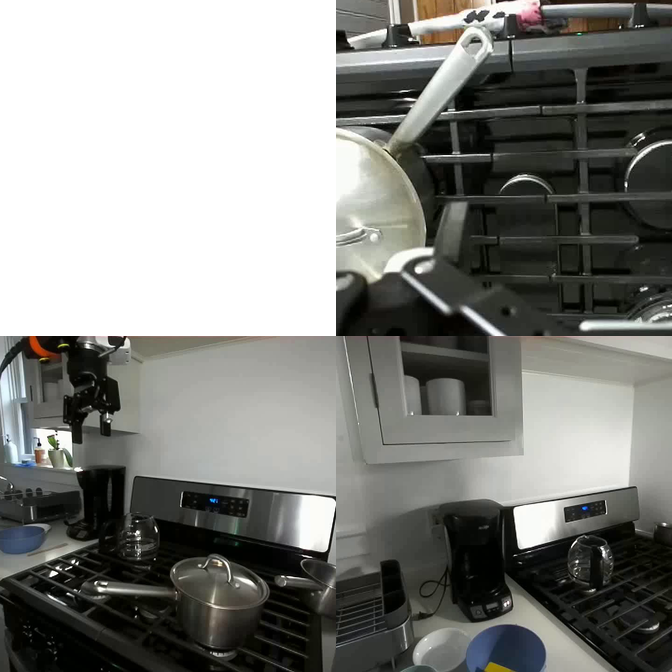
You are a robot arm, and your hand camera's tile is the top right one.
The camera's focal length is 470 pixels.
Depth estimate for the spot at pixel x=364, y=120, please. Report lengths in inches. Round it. 22 inches
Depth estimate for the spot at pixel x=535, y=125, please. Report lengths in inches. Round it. 21 inches
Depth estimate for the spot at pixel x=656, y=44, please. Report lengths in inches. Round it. 19 inches
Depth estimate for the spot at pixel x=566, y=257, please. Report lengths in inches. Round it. 23 inches
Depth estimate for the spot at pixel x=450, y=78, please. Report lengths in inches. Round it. 16 inches
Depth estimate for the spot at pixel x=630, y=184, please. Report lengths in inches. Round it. 21 inches
